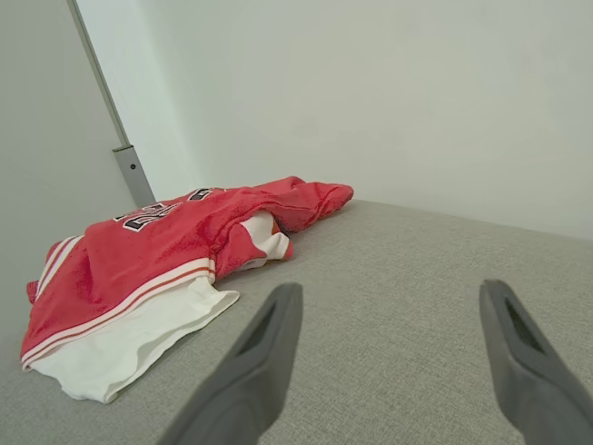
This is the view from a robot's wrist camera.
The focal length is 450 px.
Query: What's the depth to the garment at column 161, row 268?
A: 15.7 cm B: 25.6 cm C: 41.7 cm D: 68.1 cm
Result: C
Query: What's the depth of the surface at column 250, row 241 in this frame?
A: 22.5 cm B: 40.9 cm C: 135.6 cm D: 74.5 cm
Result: B
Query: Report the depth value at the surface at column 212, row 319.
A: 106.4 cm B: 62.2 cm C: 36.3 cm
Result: C
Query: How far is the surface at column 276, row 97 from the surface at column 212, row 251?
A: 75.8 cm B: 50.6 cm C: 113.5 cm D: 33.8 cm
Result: B
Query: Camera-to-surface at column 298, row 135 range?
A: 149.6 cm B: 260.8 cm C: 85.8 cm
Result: C
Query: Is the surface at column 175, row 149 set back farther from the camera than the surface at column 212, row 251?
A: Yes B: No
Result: A
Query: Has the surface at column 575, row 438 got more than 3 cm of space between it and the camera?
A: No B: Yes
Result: B
